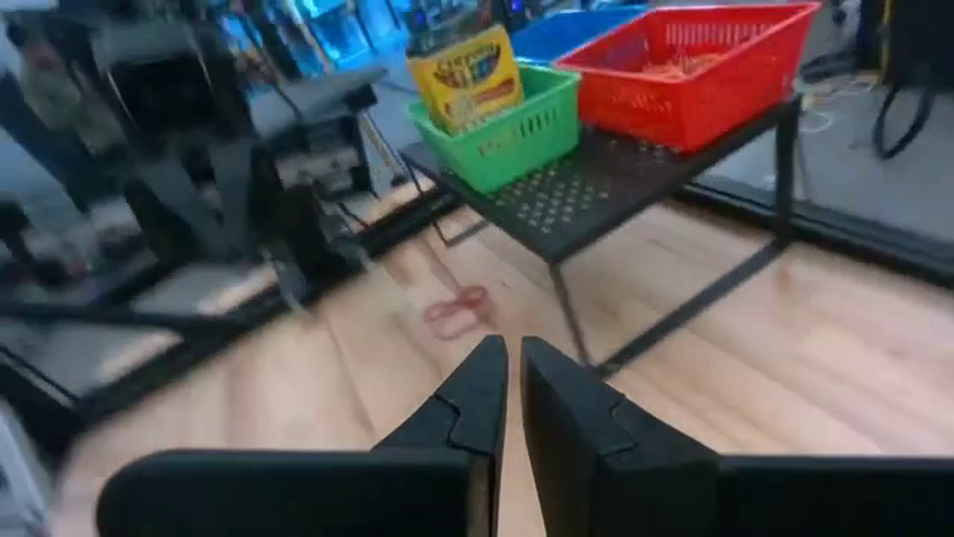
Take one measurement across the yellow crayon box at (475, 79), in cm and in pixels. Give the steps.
Physical size ≈ 8.4 cm
Endpoints: (423, 99), (517, 64)
Size in the image = sqrt((517 - 423)^2 + (99 - 64)^2) = 100 px
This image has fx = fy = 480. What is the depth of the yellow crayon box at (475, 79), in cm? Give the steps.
Distance from the camera = focal length * physical size / size in the image = 480 * 8.4 / 100 = 40.3 cm
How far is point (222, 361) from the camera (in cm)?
60.2
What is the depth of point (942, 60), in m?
1.742
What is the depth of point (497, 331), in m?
0.464
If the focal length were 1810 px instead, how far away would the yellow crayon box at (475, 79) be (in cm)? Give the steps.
Distance from the camera = focal length * physical size / size in the image = 1810 * 8.4 / 100 = 152.0 cm
